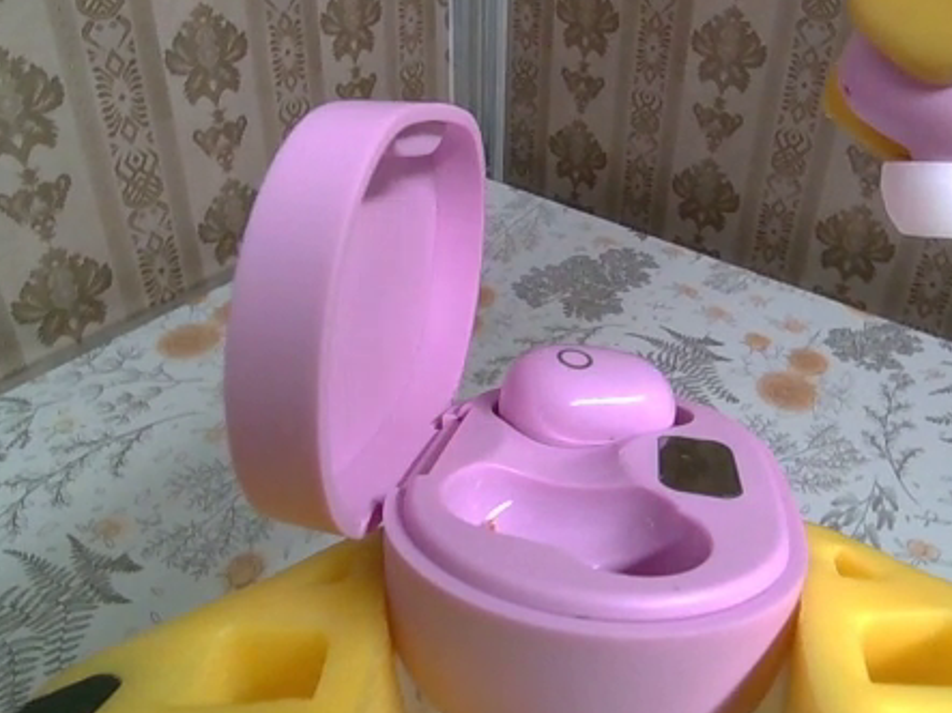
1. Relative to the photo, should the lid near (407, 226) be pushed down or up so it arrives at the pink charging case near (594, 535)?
down
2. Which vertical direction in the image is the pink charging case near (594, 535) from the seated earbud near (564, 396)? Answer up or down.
down
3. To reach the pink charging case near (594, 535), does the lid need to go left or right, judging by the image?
right
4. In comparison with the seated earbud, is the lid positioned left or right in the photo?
left
